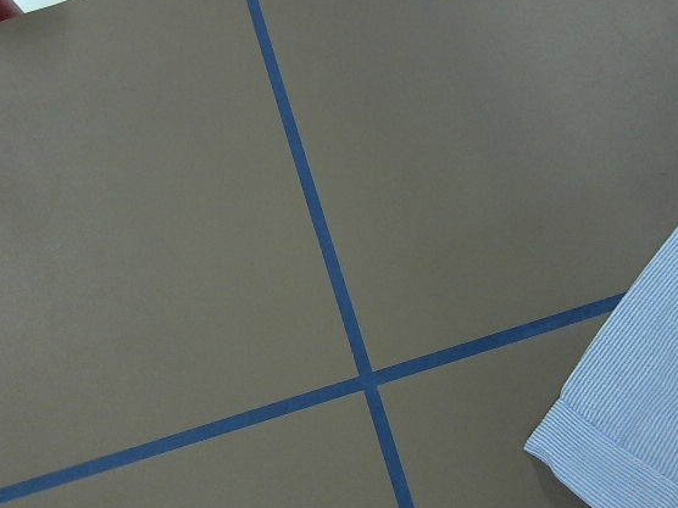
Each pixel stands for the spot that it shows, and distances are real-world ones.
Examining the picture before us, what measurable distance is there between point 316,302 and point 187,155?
163mm

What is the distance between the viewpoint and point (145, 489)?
0.394 m

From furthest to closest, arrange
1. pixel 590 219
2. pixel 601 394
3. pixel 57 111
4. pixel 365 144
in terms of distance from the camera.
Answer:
pixel 57 111 > pixel 365 144 > pixel 590 219 > pixel 601 394

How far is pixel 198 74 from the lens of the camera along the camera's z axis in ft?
1.583

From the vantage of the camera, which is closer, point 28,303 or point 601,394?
point 601,394

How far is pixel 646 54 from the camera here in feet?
1.474

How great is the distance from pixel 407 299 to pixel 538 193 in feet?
0.421

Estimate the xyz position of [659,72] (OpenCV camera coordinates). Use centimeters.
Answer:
(25.3, -14.4, 44.4)

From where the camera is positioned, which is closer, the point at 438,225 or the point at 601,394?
the point at 601,394

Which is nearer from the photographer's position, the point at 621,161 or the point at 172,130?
the point at 621,161

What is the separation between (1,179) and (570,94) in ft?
1.526

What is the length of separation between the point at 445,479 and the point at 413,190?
0.209 m

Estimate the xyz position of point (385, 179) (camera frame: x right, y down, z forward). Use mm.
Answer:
(37, -58, 441)

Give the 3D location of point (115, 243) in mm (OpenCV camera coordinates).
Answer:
(-175, -9, 447)

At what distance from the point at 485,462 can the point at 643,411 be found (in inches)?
4.35

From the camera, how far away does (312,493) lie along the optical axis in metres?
0.383

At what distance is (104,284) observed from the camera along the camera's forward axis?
439 mm

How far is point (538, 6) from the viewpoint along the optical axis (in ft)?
1.543

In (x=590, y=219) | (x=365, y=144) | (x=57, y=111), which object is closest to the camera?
(x=590, y=219)

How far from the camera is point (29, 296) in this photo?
44.2cm

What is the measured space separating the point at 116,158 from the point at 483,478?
0.371m

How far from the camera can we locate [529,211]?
423 mm

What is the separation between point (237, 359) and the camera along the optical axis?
413 mm
